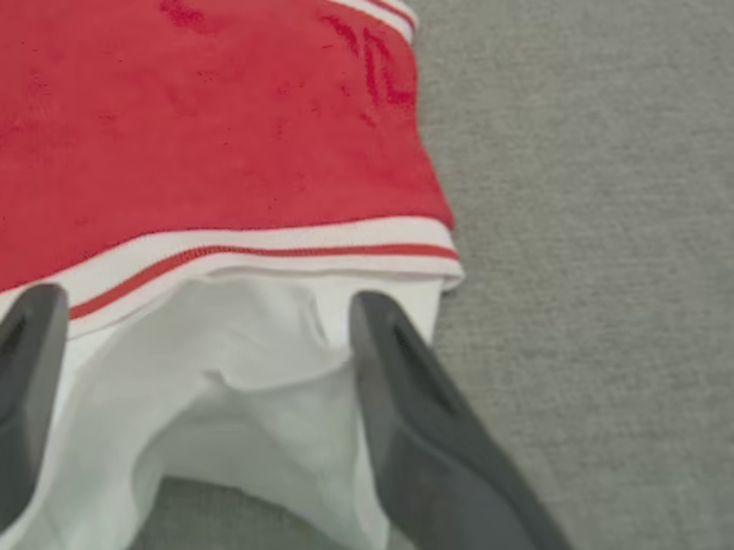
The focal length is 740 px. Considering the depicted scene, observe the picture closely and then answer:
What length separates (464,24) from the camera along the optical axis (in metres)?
0.245

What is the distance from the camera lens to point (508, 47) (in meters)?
0.240

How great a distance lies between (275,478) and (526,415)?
0.188ft

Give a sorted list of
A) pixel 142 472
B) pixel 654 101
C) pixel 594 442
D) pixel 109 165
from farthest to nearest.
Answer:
pixel 654 101 > pixel 109 165 > pixel 594 442 > pixel 142 472

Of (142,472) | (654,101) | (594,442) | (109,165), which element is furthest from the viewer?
(654,101)

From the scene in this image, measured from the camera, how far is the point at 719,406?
0.578 ft

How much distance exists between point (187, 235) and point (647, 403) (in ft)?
0.362

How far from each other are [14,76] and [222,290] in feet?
0.335

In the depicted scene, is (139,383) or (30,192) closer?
(139,383)

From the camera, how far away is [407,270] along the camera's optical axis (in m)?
0.180

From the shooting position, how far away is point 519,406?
17.1 centimetres

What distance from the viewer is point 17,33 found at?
0.214 m

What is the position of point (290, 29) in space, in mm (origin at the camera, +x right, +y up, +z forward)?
(-24, 75, 225)

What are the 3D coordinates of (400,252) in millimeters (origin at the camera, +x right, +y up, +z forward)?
(7, 6, 182)

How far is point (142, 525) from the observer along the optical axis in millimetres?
149

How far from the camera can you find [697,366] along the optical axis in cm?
18.1

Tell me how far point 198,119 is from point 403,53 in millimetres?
64

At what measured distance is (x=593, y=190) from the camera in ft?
0.681

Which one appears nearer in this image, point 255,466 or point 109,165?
point 255,466

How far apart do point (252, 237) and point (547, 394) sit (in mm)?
76

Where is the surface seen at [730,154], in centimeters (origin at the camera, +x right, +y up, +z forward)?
(9.6, 3.3, 21.9)

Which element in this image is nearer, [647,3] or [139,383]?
[139,383]

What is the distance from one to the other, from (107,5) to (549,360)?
0.172 meters
